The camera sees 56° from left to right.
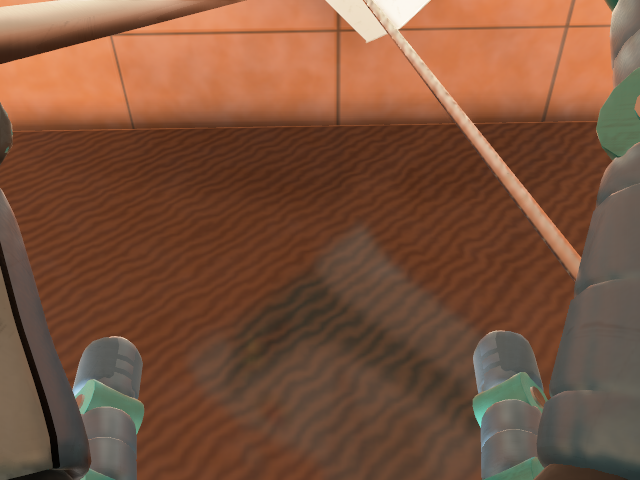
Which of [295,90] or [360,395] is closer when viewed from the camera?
[360,395]

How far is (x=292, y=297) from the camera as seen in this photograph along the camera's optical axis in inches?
22.84

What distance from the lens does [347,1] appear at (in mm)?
658

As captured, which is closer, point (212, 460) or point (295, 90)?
point (212, 460)

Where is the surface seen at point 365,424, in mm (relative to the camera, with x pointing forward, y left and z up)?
(472, -36, -146)

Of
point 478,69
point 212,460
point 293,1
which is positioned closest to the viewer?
point 212,460

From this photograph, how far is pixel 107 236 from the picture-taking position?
2.152 feet

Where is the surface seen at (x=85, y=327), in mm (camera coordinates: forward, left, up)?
(554, 218, -81)

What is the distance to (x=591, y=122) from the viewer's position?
32.79 inches

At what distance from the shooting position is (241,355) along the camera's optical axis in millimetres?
526

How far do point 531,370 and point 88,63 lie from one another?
807 millimetres

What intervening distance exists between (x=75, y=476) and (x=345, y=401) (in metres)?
0.451

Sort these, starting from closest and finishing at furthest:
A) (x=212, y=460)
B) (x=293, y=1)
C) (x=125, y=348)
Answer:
(x=125, y=348) → (x=212, y=460) → (x=293, y=1)

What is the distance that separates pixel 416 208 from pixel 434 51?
0.251 metres

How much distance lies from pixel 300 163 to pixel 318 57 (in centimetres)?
15.8

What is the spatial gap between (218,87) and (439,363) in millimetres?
515

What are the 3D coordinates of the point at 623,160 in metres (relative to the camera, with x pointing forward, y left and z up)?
(0.060, -0.030, 0.008)

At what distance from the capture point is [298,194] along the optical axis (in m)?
0.711

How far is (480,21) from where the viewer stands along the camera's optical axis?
0.779 meters

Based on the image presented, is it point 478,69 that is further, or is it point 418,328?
point 478,69

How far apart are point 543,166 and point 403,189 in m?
0.186

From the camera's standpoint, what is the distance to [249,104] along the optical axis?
85.3 centimetres

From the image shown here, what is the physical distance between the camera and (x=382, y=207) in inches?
27.12
